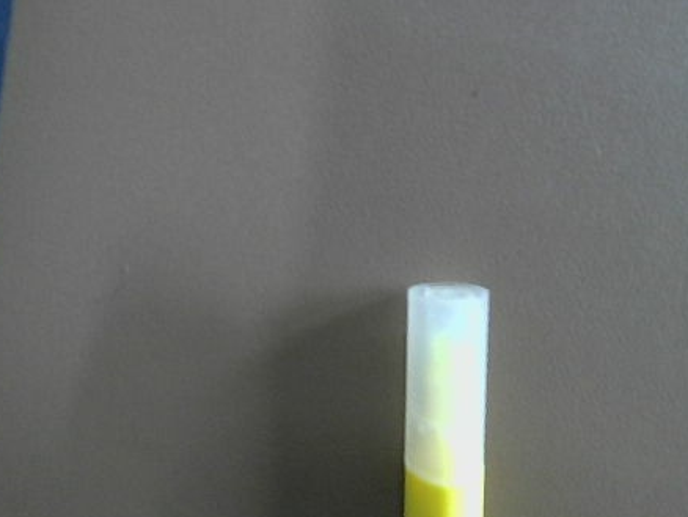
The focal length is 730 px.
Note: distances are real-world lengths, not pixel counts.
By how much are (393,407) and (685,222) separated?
0.07 meters

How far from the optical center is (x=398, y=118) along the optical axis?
5.56 inches

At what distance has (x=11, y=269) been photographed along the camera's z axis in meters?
0.15

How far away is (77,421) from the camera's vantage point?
15.2 cm

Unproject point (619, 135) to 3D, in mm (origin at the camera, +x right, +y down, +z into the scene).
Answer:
(54, -24, 141)

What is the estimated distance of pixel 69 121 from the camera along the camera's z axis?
5.60 inches

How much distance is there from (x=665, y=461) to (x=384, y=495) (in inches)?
2.31

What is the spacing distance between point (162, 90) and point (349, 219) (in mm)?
44

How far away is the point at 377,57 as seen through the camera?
139mm

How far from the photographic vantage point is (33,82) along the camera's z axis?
0.14 m

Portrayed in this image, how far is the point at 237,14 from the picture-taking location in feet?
0.45

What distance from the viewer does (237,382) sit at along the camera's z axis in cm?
15.0

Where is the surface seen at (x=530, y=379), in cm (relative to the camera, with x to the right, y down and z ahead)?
(3.8, 2.5, 15.0)

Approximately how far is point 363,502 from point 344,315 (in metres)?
0.04

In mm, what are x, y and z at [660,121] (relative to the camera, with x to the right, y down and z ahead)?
(62, -27, 141)

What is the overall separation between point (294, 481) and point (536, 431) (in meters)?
0.05

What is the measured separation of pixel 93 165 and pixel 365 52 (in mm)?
58

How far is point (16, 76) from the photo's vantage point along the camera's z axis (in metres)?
0.14
